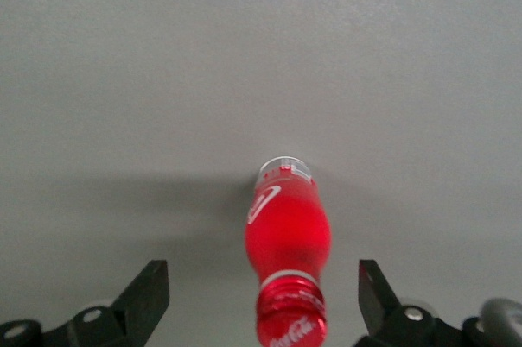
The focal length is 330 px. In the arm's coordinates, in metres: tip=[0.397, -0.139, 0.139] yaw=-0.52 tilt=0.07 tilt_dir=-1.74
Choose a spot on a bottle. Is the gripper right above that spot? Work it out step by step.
Bottle: at (287, 229)
Where the gripper would land: (259, 266)
Error right in the image: about 0.014 m
Error up in the image: about 0.020 m
Image right, in the arm's axes = (cos(yaw), sin(yaw)) = (cos(-0.52), sin(-0.52)) = (0.868, -0.497)
Image up, in the arm's axes = (-sin(yaw), cos(yaw)) = (0.497, 0.868)
Move = error right * image right + error up * image up = 0.014 * (0.868, -0.497) + 0.020 * (0.497, 0.868) = (0.022, 0.010) m
Target = tip + move = (0.397, -0.139) + (0.022, 0.010) = (0.419, -0.129) m
Distance to move = sqrt(0.022^2 + 0.010^2) = 0.024 m
Lined up (within 0.02 m)? 0.024 >= 0.02, so no
